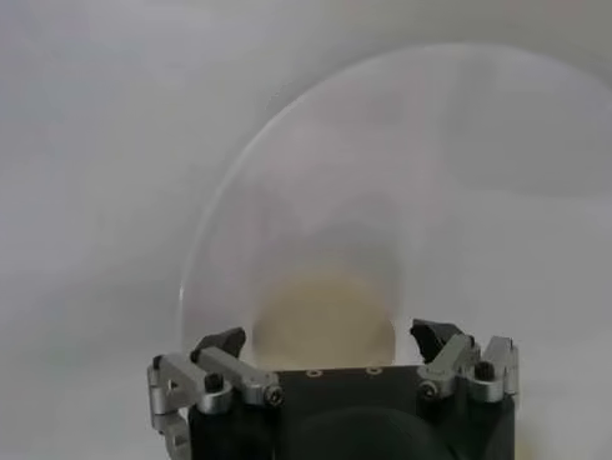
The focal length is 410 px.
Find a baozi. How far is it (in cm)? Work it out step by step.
Location: (324, 319)
Edge pixels: (255, 322), (389, 316)
Span in pixels = sqrt((389 - 255)^2 + (322 - 316)^2) = 134 px
Real span ≈ 7.8 cm
Depth = focal length * real span / span in pixels = 410 * 7.8 / 134 = 23.9 cm
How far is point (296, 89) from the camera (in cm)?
23.4
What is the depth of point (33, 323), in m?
0.227
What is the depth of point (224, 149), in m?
0.232
